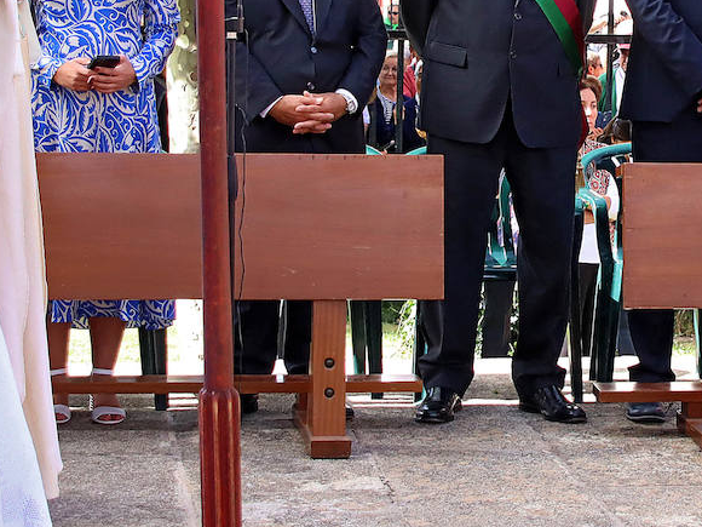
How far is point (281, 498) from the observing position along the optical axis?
16.2ft

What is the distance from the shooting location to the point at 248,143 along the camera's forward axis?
242 inches

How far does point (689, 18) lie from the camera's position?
589 cm

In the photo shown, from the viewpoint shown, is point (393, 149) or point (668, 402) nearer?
point (668, 402)

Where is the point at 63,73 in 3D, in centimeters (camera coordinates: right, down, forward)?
(-97, -64, 580)

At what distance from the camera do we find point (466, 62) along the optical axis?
5914mm

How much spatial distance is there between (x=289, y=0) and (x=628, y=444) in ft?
6.42

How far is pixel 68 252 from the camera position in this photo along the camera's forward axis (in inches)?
220

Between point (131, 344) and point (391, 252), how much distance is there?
163 inches

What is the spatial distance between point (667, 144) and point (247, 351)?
1.67 metres

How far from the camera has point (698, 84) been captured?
227 inches

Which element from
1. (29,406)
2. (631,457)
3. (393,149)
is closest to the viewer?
(29,406)

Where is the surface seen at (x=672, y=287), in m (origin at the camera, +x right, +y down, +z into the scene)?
(1.03, 0.08, 5.43)

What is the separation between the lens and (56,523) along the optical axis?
4653 mm

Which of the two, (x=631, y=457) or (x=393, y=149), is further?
(x=393, y=149)

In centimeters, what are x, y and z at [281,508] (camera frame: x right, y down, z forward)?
(-19, 68, 483)

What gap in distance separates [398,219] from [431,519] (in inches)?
48.6

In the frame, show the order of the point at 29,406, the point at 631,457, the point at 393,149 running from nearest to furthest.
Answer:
the point at 29,406, the point at 631,457, the point at 393,149

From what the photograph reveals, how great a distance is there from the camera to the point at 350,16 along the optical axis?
20.2 feet

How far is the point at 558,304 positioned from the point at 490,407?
0.54 meters

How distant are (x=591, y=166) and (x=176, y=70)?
95.3 inches

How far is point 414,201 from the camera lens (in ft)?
18.4
